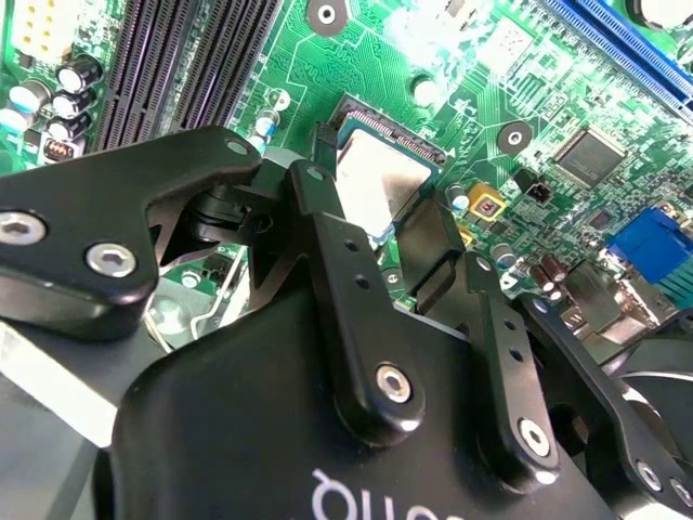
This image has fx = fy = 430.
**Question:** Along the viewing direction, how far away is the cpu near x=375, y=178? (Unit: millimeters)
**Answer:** Roughly 150 mm.

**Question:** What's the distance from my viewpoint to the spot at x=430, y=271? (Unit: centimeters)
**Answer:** Close to 13.5 cm.

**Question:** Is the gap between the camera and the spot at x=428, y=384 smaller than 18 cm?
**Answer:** Yes

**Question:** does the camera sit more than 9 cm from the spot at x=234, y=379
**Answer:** No

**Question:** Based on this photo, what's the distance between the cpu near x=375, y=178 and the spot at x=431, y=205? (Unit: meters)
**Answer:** Roughly 0.022 m.

